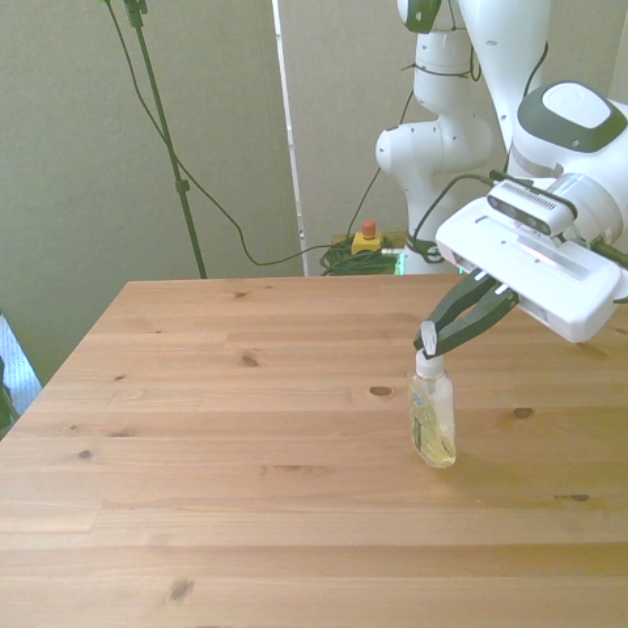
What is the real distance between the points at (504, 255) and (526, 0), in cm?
34.2
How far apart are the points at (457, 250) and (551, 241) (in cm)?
9.4
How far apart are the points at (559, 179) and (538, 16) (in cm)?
26.2
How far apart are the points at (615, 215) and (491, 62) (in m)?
0.305
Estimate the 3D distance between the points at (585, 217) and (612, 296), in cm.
8.3
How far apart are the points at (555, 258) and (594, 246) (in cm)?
3.9
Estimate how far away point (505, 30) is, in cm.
63.4
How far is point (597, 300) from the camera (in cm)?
43.2
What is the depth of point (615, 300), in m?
0.444
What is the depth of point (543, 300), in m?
0.454
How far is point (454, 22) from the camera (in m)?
0.793
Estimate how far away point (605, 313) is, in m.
0.441
